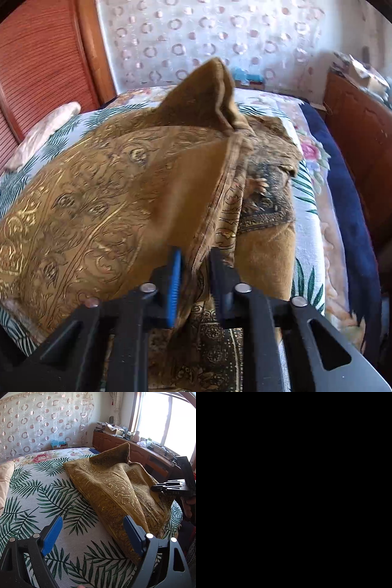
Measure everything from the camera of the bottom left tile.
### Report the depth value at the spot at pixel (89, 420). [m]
~1.674 m.

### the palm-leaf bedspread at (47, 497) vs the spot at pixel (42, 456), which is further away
The spot at pixel (42, 456).

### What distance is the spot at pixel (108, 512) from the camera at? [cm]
~16.2 cm.

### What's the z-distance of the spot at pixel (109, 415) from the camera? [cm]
~179.3 cm.

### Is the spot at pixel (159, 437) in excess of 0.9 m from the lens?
Yes.

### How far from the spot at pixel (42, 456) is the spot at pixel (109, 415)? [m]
~1.931 m.

